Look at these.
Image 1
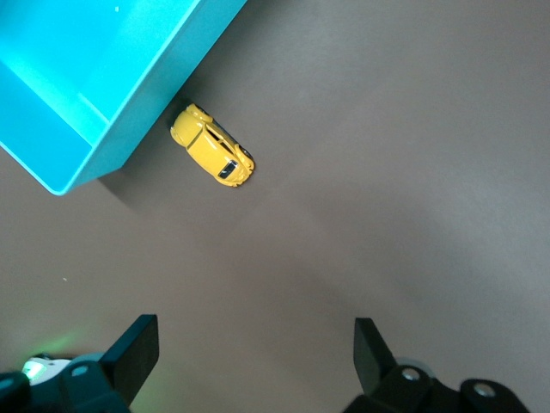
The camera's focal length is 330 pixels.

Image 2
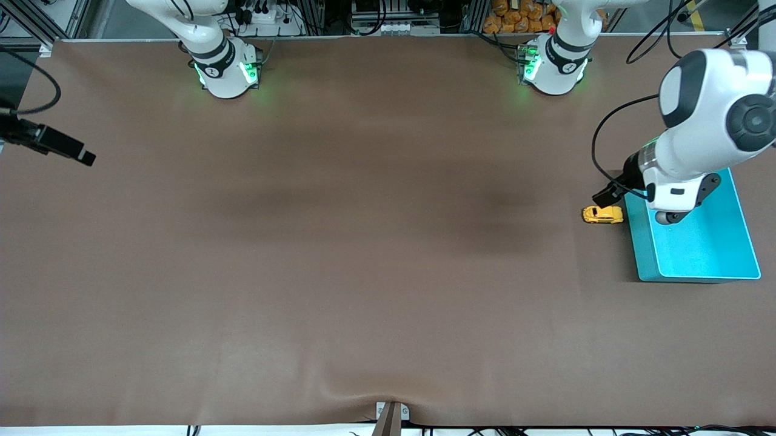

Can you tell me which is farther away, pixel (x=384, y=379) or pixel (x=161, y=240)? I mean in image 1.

pixel (x=161, y=240)

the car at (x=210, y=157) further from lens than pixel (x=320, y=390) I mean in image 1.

no

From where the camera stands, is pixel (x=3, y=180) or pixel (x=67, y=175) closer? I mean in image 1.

pixel (x=67, y=175)

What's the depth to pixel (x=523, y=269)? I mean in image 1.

~0.378 meters

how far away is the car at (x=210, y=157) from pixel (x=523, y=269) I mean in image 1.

~0.377 meters

